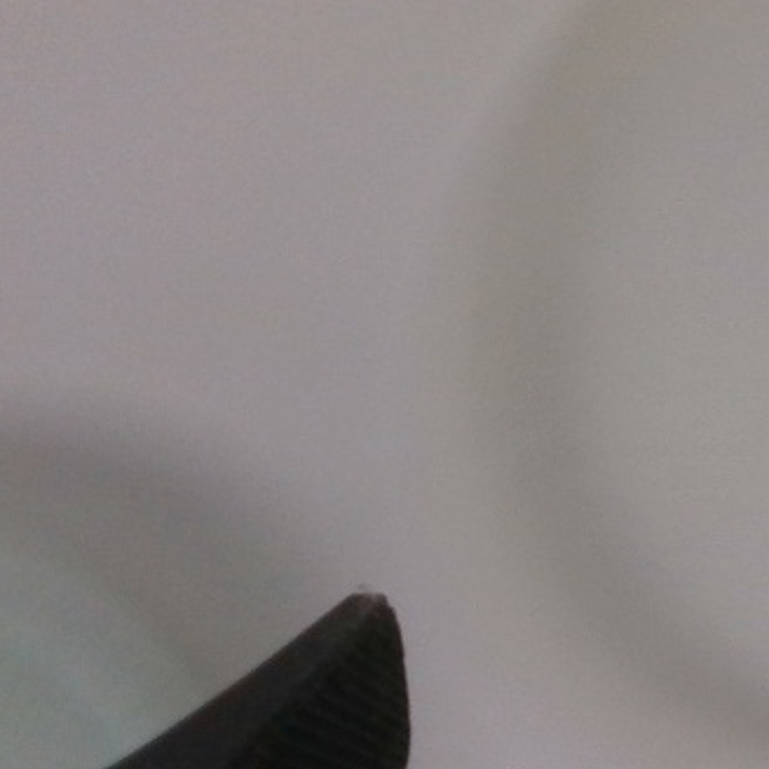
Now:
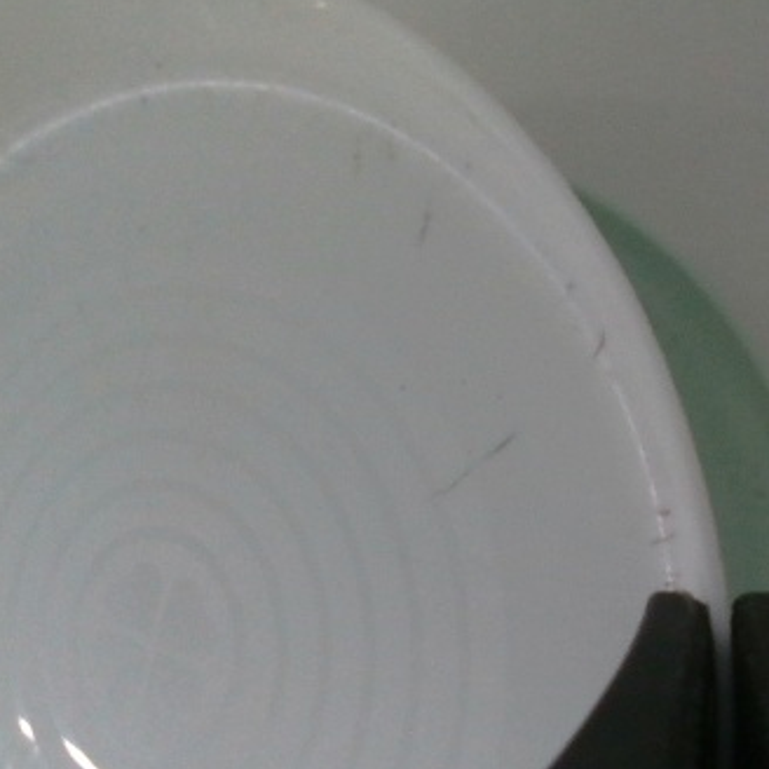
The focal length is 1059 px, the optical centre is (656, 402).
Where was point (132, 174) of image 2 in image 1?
out of view
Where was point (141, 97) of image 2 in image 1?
out of view
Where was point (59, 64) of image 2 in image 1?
out of view
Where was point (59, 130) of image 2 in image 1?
out of view
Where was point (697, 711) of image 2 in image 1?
on the gripper
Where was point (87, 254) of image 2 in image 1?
out of view
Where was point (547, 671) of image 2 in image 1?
out of view
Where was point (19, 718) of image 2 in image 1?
out of view
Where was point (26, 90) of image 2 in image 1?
out of view
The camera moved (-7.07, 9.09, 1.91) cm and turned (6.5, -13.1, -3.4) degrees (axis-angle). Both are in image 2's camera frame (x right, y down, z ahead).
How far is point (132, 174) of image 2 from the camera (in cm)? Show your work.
In image 1: out of view, so can't triangulate
Depth ~ 15.2 cm
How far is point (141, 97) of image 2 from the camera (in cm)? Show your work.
In image 1: out of view, so can't triangulate
Depth ~ 15.3 cm
